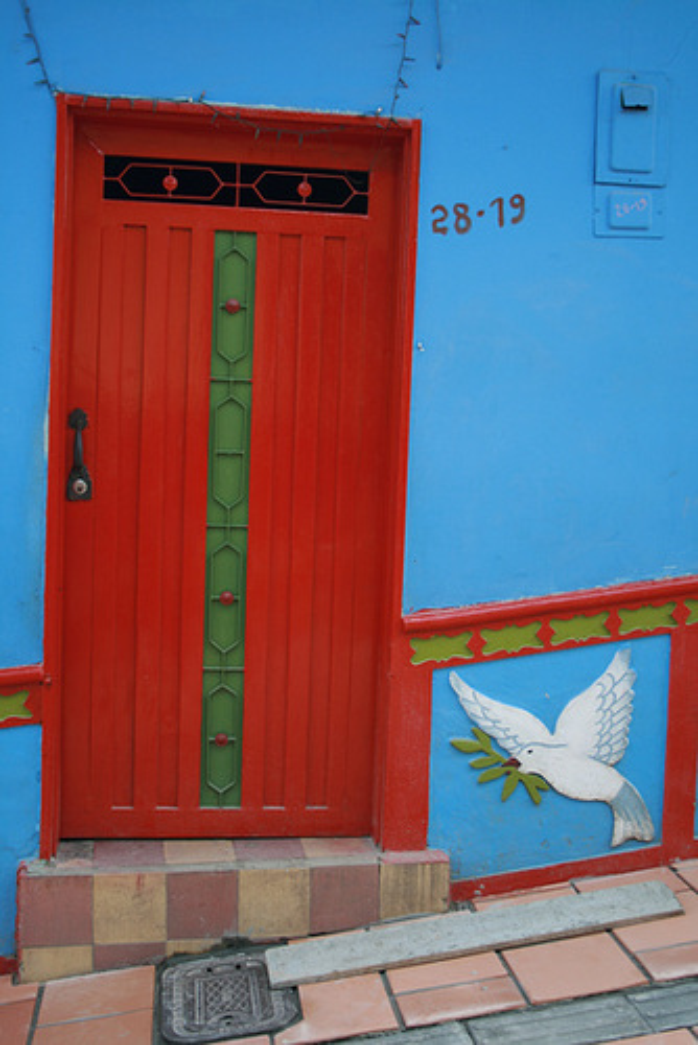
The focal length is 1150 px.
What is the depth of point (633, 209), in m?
3.824
